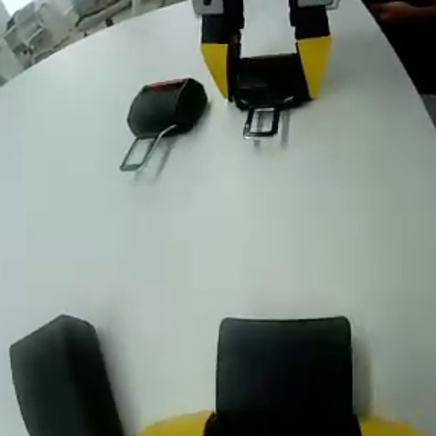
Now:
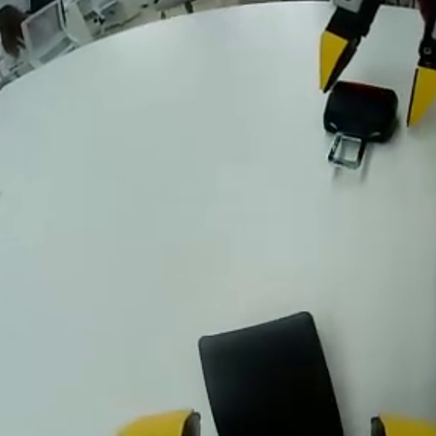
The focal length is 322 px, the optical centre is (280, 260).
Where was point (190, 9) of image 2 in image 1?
[110, 23]
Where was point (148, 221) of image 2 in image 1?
[10, 243]
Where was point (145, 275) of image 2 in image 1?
[5, 287]
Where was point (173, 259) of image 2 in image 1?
[20, 271]
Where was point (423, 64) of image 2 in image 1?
moved
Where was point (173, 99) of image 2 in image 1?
[41, 132]
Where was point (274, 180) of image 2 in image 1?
[88, 188]
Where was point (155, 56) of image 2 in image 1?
[40, 92]
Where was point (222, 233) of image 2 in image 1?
[49, 243]
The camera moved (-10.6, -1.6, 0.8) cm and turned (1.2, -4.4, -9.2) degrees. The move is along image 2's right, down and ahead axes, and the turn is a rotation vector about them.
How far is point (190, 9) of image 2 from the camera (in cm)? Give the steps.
Same point in image 1: (110, 23)
Lens distortion: too large to triangulate
Estimated depth ≈ 114.2 cm
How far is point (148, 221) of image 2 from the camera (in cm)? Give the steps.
Same point in image 1: (10, 243)
Lens distortion: too large to triangulate
Estimated depth ≈ 19.0 cm
